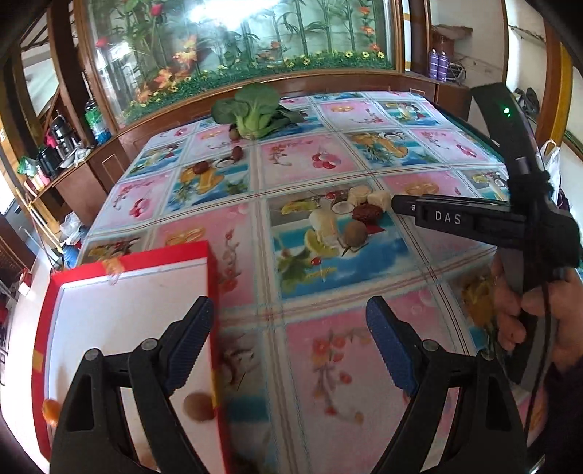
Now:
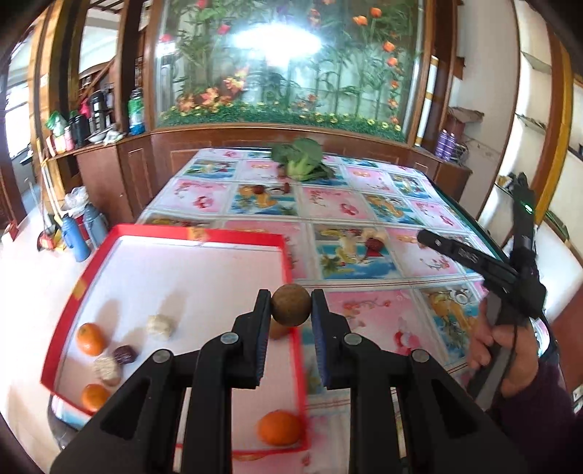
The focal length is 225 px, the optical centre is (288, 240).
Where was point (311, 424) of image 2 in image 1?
out of view
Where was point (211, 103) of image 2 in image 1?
[168, 83]
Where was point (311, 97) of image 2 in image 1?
[274, 44]
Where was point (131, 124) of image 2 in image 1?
[95, 135]
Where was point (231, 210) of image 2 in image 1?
[167, 208]
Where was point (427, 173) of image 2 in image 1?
[426, 96]
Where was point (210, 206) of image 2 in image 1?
[145, 211]
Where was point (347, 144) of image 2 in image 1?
[328, 83]
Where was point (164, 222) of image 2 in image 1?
[98, 251]
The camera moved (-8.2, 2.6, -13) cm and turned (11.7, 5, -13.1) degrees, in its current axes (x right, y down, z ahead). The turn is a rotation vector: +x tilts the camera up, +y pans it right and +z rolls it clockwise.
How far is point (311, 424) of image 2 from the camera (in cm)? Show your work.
Same point in image 1: out of view, so can't triangulate
Estimated depth ≈ 14.6 cm
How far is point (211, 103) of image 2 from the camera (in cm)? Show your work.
Same point in image 1: (168, 83)
Lens distortion: too large to triangulate
Estimated depth ≈ 112.4 cm
